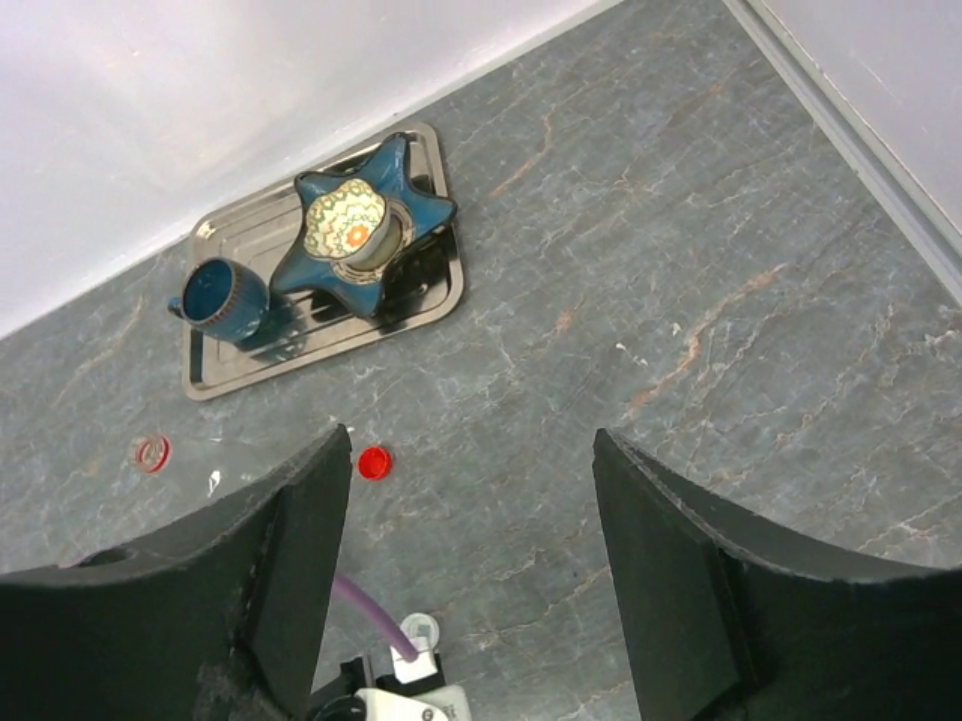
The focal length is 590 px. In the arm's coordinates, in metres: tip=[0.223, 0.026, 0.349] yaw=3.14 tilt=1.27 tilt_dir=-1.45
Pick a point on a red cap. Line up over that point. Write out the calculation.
Red cap: at (376, 461)
Where the gripper would land: (639, 543)
Gap right in the image ≈ -0.228 m
Gap up in the image ≈ 0.081 m
Image right, in the arm's axes = (cos(yaw), sin(yaw)) = (cos(3.14), sin(3.14)) = (-1.000, 0.002)
Image up, in the arm's axes = (-sin(yaw), cos(yaw)) = (-0.002, -1.000)
Move = gap right × image right + gap up × image up = -0.228 × (-1.000, 0.002) + 0.081 × (-0.002, -1.000) = (0.228, -0.081) m
Goal = tip + move = (0.223, 0.026) + (0.228, -0.081) = (0.451, -0.055) m
Distance to move = √(0.228² + (-0.081)²) = 0.242 m
Lined up before moving (within 0.02 m)? 0.242 ≥ 0.02, so no
